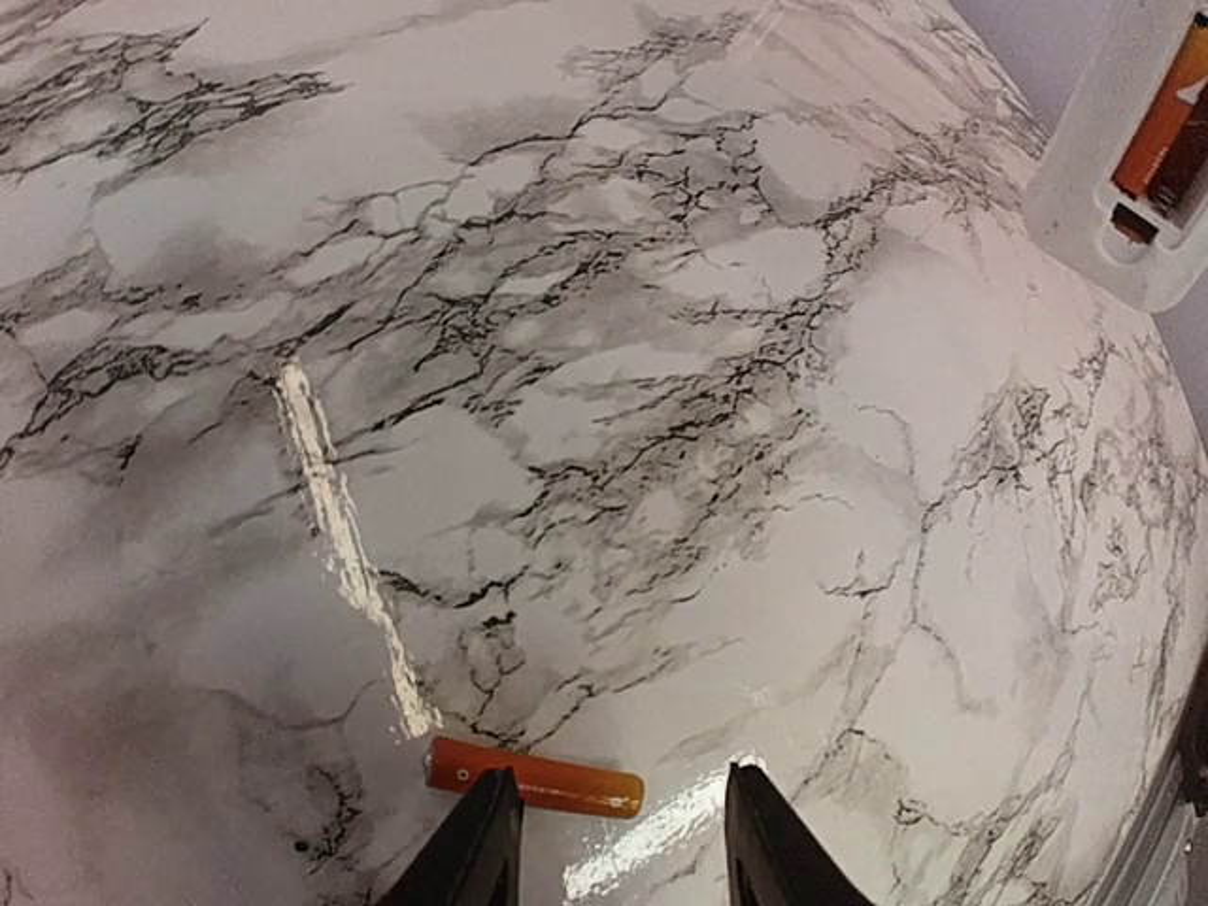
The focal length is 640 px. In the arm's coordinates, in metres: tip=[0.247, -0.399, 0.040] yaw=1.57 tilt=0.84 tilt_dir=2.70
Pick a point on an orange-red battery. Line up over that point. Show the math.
Orange-red battery: at (552, 784)
Going straight down, the gripper lands at: (567, 775)
Offset right in the picture ≈ -0.003 m
Offset up in the picture ≈ -0.001 m
Picture right, in the arm's axes = (cos(yaw), sin(yaw)) = (cos(1.57), sin(1.57)) = (0.001, 1.000)
Picture up, in the arm's axes = (-sin(yaw), cos(yaw)) = (-1.000, 0.001)
Move = offset right × picture right + offset up × picture up = -0.003 × (0.001, 1.000) + (-0.001) × (-1.000, 0.001) = (0.001, -0.003) m
Goal = tip + move = (0.247, -0.399) + (0.001, -0.003) = (0.248, -0.402) m
Distance to move = √(0.001² + (-0.003)²) = 0.003 m
Already lined up (within 0.02 m)? 0.003 < 0.02, so yes
